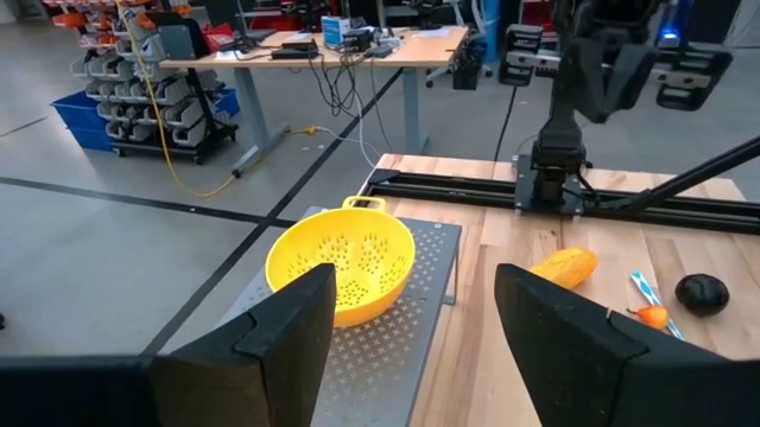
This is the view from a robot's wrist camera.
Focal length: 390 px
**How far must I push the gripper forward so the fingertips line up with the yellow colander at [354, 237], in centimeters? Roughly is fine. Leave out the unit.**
32

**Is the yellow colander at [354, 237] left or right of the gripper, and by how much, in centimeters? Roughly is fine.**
left: 5

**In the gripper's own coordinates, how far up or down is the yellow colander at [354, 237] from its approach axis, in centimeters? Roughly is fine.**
down: 12

